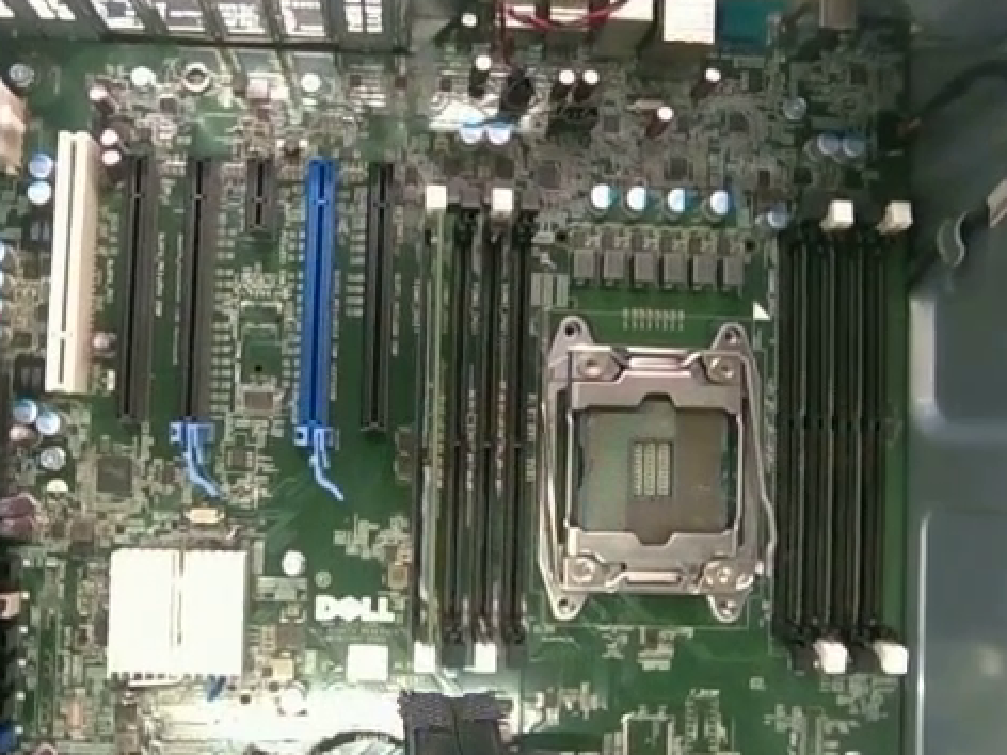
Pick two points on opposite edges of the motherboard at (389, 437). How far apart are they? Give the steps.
True size ~ 30.6 cm
Edges: (9, 437), (901, 437)
Size in the image = 901 - 9 = 892 px
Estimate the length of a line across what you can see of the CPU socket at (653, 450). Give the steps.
True size ~ 8.4 cm
Edges: (653, 348), (653, 593)
Size in the image = 593 - 348 = 245 px
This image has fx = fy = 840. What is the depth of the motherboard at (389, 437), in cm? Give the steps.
Distance = focal length * true size / size in the image = 840 * 30.6 / 892 = 28.8 cm
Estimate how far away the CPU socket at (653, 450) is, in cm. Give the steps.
Distance = focal length * true size / size in the image = 840 * 8.4 / 245 = 28.8 cm
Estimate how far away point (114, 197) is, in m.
0.290
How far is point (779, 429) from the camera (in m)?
0.291
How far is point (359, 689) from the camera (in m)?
0.285
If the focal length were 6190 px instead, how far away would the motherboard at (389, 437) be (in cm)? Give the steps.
Distance = focal length * true size / size in the image = 6190 * 30.6 / 892 = 212.3 cm
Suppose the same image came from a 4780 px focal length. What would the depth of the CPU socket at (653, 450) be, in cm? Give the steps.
Distance = focal length * true size / size in the image = 4780 * 8.4 / 245 = 163.9 cm
